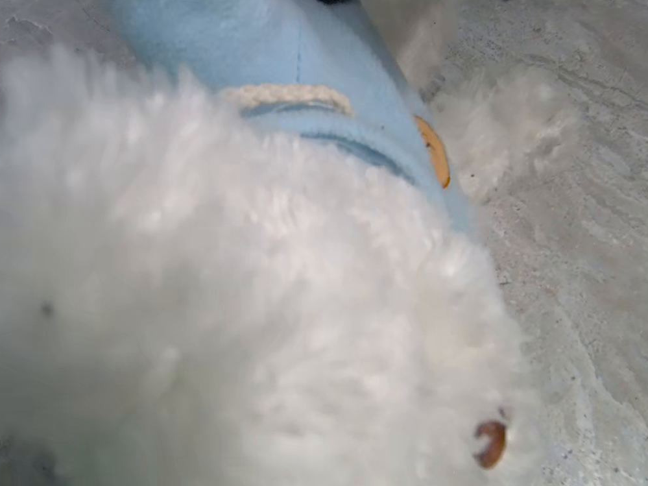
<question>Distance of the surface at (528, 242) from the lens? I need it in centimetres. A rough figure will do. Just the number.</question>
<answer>25</answer>
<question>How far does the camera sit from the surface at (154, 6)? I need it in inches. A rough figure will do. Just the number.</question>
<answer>5</answer>
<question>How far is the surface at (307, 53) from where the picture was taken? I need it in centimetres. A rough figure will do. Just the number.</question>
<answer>13</answer>
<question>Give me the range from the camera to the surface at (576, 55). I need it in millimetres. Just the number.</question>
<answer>334</answer>
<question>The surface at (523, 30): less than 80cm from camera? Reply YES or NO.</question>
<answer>YES.</answer>
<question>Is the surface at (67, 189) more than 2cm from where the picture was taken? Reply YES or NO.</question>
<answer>YES.</answer>
